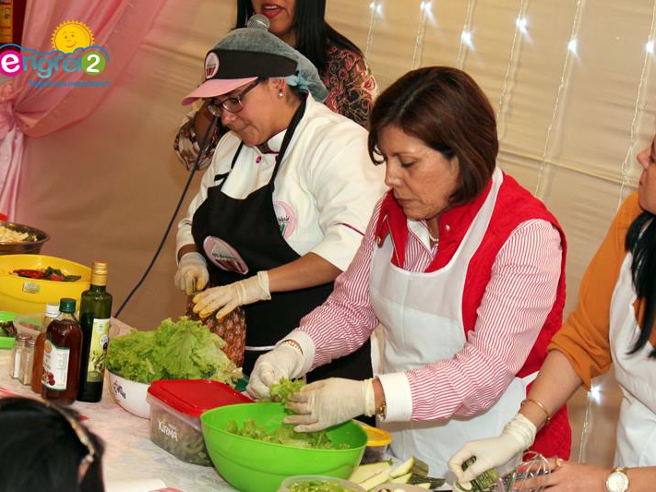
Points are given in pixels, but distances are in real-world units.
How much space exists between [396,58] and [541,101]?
0.74 metres

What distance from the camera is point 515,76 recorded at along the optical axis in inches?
116

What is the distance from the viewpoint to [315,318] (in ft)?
7.64

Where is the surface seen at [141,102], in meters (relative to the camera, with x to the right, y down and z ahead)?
(-1.07, -0.82, 4.94)

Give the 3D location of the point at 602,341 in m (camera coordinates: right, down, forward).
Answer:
(0.64, 0.22, 2.02)

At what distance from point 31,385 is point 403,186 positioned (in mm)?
1044

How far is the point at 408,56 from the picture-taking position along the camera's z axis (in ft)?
11.0

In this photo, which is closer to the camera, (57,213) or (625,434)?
(625,434)

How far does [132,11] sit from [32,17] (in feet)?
2.58

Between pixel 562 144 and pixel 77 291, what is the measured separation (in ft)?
5.32

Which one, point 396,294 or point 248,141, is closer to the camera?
point 396,294

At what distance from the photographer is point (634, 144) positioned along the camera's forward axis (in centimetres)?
265

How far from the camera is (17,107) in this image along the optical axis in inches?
206

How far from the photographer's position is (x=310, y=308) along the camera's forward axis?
8.92ft

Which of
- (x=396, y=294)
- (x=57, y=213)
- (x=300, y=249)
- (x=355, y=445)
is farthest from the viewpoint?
(x=57, y=213)

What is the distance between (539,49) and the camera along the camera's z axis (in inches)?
113

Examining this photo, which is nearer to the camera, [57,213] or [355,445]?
[355,445]

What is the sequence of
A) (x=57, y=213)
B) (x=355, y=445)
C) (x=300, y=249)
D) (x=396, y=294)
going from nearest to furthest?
(x=355, y=445)
(x=396, y=294)
(x=300, y=249)
(x=57, y=213)

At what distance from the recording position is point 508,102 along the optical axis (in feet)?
9.71

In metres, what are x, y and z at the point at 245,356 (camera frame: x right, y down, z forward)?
(-0.26, 0.35, 2.76)

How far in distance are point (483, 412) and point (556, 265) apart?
40 centimetres

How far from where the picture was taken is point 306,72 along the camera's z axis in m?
2.70

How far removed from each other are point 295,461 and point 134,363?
0.58 metres
